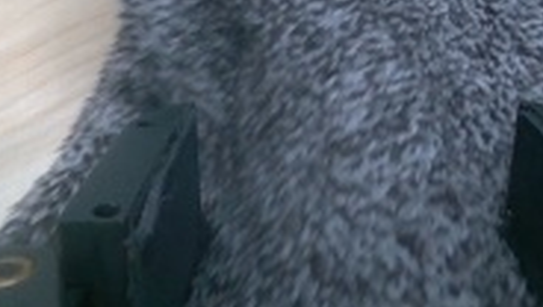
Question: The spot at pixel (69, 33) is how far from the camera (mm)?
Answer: About 135 mm

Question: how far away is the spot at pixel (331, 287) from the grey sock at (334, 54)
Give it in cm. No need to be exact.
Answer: About 3 cm

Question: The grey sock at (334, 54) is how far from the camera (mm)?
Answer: About 90 mm

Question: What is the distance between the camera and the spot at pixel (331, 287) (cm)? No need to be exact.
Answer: About 8 cm

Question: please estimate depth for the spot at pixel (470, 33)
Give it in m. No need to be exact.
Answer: About 0.10 m

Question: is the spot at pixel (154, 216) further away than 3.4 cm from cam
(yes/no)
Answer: Yes

